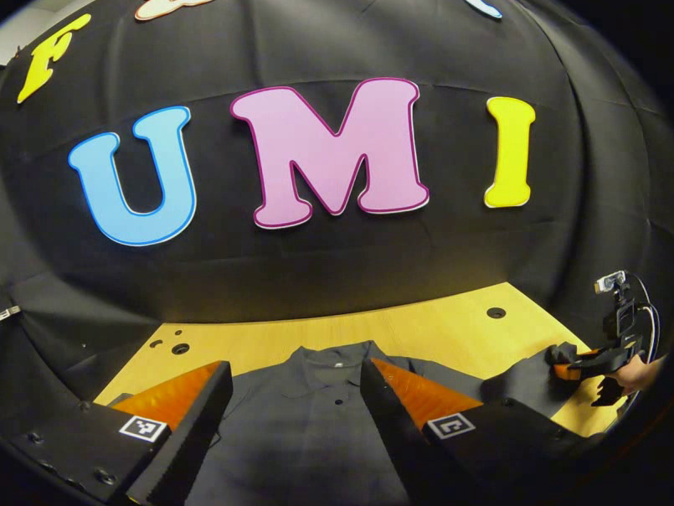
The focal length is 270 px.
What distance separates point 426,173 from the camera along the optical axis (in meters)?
0.49

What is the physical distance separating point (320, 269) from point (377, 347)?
0.23m

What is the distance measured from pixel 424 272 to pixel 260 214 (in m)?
0.40

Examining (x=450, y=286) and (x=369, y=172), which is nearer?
(x=369, y=172)

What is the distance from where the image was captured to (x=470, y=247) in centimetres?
59.2

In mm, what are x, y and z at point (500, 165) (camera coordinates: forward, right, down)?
(493, 377, -213)

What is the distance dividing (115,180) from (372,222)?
56.9 centimetres

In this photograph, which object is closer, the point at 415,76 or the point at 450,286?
the point at 415,76

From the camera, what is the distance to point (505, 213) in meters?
0.55

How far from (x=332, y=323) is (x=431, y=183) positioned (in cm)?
44.8

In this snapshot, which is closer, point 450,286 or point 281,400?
point 281,400

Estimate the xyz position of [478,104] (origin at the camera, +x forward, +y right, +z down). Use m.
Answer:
(0.432, 0.321, -0.348)

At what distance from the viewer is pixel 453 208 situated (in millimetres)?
530

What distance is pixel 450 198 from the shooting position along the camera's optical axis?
518 mm

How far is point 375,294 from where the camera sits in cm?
66.1

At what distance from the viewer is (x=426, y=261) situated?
600 millimetres

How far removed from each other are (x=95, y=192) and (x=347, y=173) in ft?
1.86

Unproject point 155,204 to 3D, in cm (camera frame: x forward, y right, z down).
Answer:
(45.5, -37.3, -11.4)

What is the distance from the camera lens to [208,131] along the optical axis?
0.41 meters

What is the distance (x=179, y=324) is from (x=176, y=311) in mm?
83

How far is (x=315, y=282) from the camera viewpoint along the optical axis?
623mm
